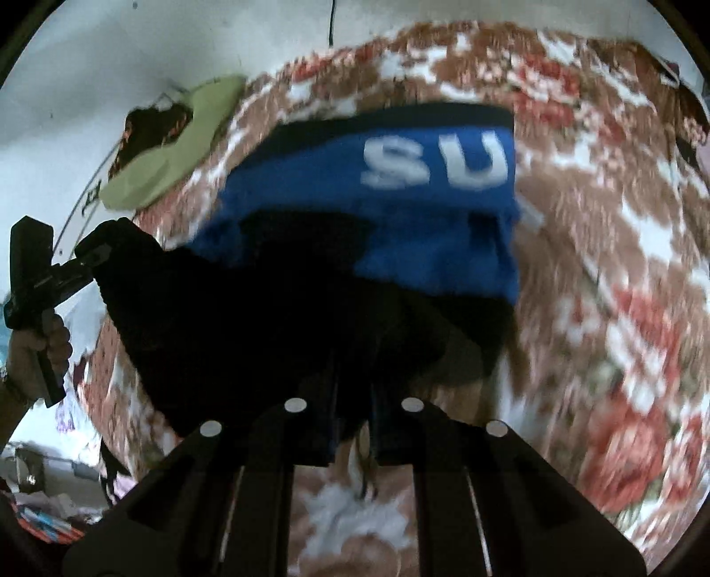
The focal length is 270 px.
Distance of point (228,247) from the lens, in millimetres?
~405 millimetres
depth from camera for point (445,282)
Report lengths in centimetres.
~26.3 centimetres
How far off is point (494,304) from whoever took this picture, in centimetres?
~23.5 centimetres
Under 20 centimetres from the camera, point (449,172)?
No
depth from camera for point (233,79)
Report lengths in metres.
~0.713 metres
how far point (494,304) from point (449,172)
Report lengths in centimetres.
~16.1 centimetres
